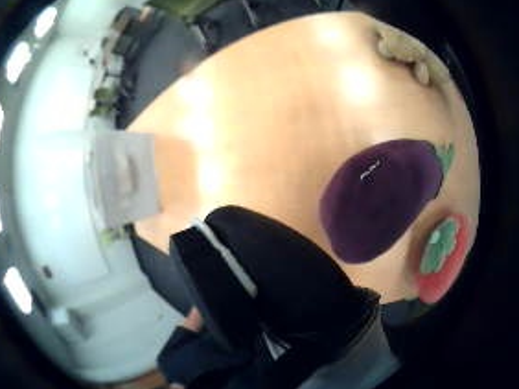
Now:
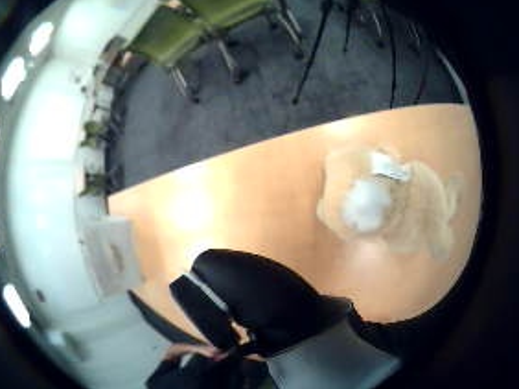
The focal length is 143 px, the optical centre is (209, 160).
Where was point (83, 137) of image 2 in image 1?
[93, 106]
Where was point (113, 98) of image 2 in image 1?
[123, 66]
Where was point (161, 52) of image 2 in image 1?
[181, 7]
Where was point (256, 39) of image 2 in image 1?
[278, 2]
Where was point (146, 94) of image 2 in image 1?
[160, 57]
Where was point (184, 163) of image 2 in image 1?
hidden
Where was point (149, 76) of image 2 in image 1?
[163, 39]
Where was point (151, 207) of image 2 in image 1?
[183, 108]
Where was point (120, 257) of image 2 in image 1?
[136, 173]
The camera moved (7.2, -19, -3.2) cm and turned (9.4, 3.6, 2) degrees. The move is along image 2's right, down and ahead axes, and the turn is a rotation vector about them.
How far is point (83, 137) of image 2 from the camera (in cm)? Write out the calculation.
Match in image 1: (93, 106)
Lens distortion: too large to triangulate
Estimated depth ≈ 228.8 cm
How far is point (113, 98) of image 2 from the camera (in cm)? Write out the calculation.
Match in image 1: (123, 66)
Lens distortion: too large to triangulate
Estimated depth ≈ 283.1 cm
